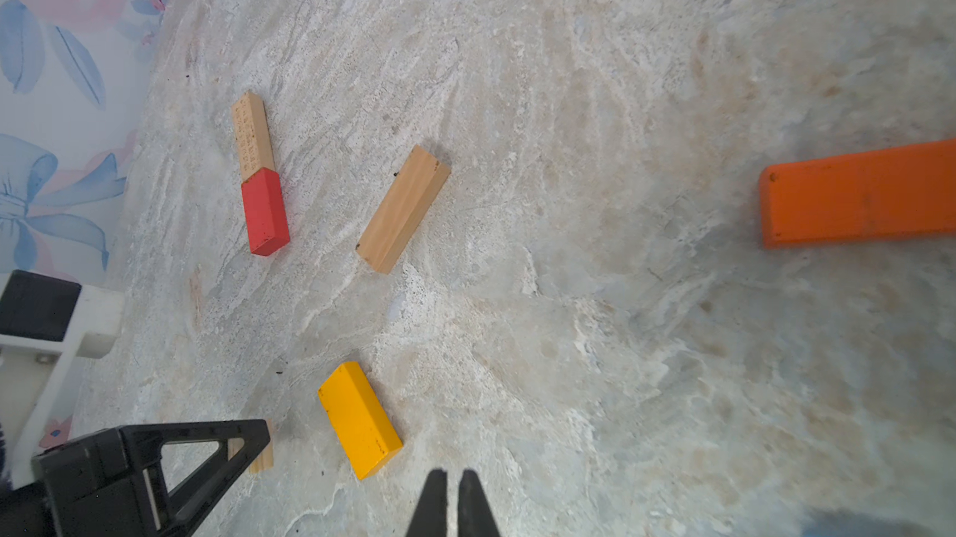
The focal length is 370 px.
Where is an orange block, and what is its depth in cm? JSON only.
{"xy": [888, 198], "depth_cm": 13.4}
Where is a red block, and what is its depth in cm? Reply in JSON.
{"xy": [264, 218], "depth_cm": 29.4}
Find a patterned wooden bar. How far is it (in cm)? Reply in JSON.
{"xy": [250, 133], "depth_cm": 31.6}
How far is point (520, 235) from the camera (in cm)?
21.2
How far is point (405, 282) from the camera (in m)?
0.245
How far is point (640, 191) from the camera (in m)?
0.186
